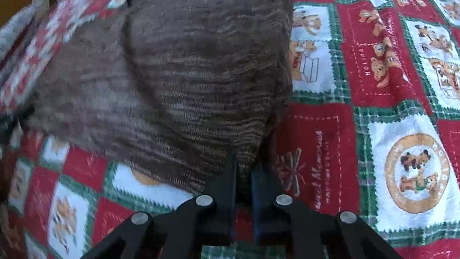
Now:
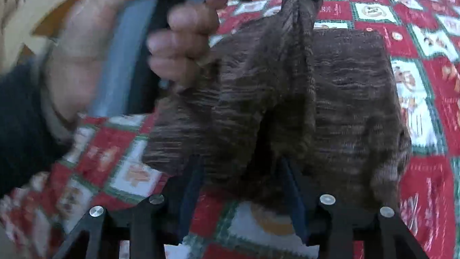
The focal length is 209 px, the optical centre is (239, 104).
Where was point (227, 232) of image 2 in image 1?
[111, 185]
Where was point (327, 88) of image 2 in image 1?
[209, 38]
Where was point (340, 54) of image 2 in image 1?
[232, 2]
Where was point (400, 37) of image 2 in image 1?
out of view
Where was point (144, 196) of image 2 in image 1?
[62, 162]
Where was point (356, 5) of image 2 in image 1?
out of view
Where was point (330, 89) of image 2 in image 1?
[212, 39]
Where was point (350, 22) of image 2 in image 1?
out of view
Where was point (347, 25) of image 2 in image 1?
out of view
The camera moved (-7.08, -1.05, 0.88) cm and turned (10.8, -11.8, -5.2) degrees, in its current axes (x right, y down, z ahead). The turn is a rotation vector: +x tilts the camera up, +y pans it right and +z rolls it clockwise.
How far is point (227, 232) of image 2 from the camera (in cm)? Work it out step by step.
Same point in image 1: (111, 185)
Lens distortion: too large to triangulate
Depth ≈ 13.0 cm
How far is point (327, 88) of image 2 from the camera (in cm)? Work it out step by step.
Same point in image 1: (209, 38)
Lens distortion: too large to triangulate
Depth ≈ 19.3 cm
